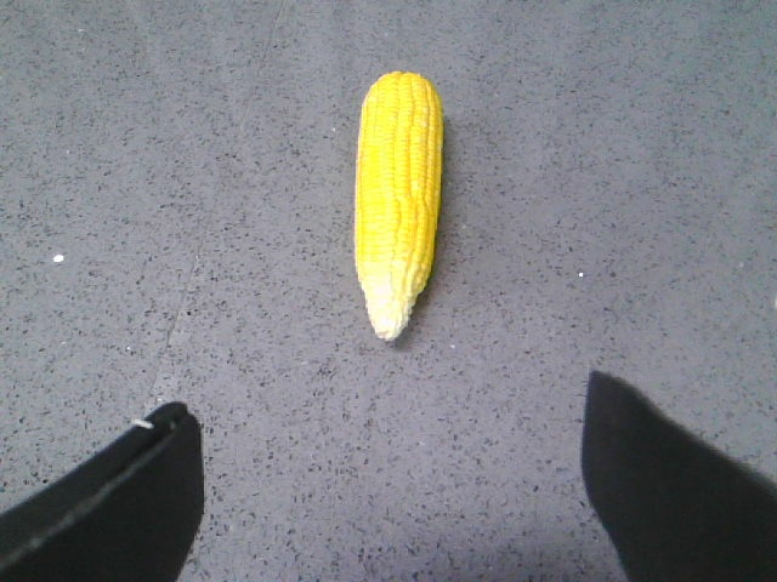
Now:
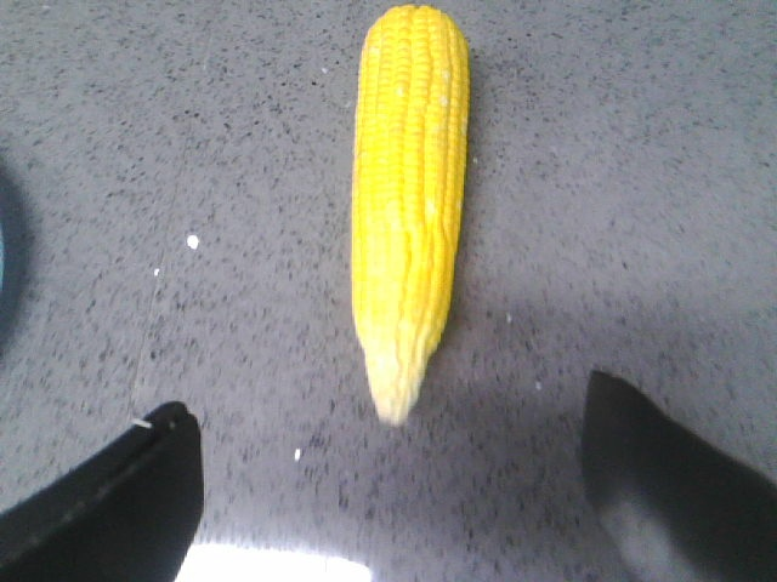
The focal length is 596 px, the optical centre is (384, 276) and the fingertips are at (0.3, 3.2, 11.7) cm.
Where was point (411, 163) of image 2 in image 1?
[400, 158]
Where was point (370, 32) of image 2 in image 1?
[370, 89]
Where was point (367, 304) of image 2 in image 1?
[367, 251]
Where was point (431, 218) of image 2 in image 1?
[416, 193]
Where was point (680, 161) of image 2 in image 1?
[607, 183]
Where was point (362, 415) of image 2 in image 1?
[362, 352]
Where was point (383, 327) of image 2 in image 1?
[379, 264]
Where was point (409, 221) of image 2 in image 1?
[399, 193]
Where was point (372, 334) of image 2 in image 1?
[370, 270]
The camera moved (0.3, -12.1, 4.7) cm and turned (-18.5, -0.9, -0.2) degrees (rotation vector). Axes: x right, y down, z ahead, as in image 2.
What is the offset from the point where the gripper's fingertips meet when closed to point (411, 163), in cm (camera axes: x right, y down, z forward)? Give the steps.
Same point in image 1: (400, 158)
Lens distortion: small
Without the rotation = (400, 158) rotated by (18.5, 0.9, 0.2) degrees = (413, -64)
Shift in y = -64 − 163 = -227 px
Pixels from centre = -64 − 276 = -340 px
Depth = (focal length × move down − pixels from centre × move ahead) ÷ shift = (596 × (-12.1) − (-340) × 4.7) ÷ (-227) = (-7211.6 − (-1598)) ÷ (-227) = -5613.6 ÷ (-227) = 24.7 cm
Right of the camera = (x − centre x) × depth ÷ focal length = (411 − 384) × 24.7 ÷ 596 = 1.1 cm
Down from the camera = (y − centre y) × depth ÷ focal length = (163 − 276) × 24.7 ÷ 596 = -4.7 cm
Offset = (right, down, depth) − fingertips = (1.1, -4.7, 24.7) − (0.3, 3.2, 11.7) = (0.8, -7.9, 13.0) cm
Between the fingers? no
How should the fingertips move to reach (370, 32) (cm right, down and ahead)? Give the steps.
Same point in image 1: (370, 89)
Lens distortion: small
Without the rotation = (370, 89) rotated by (18.5, 0.9, 0.2) degrees = (379, -156)
Shift in y = -156 − 32 = -188 px
Pixels from centre = -156 − 276 = -432 px
Depth = (focal length × move down − pixels from centre × move ahead) ÷ shift = (596 × (-12.1) − (-432) × 4.7) ÷ (-188) = (-7211.6 − (-2030.4)) ÷ (-188) = -5181.2 ÷ (-188) = 27.6 cm
Right of the camera = (x − centre x) × depth ÷ focal length = (370 − 384) × 27.6 ÷ 596 = -0.6 cm
Down from the camera = (y − centre y) × depth ÷ focal length = (32 − 276) × 27.6 ÷ 596 = -11.3 cm
Offset = (right, down, depth) − fingertips = (-0.6, -11.3, 27.6) − (0.3, 3.2, 11.7) = (-0.9, -14.5, 15.9) cm
Between the fingers? no
